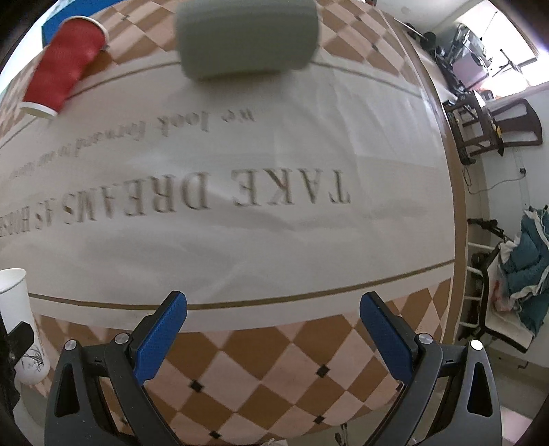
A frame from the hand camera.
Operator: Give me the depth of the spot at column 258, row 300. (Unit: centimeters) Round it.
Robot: 16
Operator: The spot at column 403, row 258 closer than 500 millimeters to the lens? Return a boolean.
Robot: True
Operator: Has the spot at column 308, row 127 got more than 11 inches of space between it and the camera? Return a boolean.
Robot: False
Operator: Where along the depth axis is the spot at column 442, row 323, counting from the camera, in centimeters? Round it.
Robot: 21
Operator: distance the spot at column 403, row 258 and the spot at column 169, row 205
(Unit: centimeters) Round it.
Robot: 22
